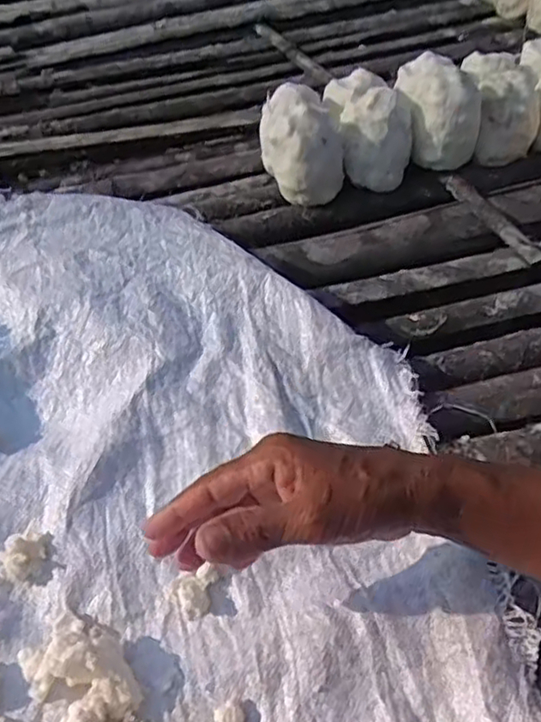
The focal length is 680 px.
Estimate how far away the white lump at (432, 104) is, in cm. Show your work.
Edges: (434, 52), (434, 170)
True span: about 13.9 cm
Apparent span = 170 - 52 = 118 px
Distance from the camera = focal length * true span / apparent span = 680 * 13.9 / 118 = 80.1 cm
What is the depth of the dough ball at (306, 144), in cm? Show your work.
Edges: (294, 83), (308, 207)
True span: about 14.5 cm
Apparent span = sqrt((308 - 294)^2 + (207 - 83)^2) = 125 px
Distance from the camera = focal length * true span / apparent span = 680 * 14.5 / 125 = 78.9 cm
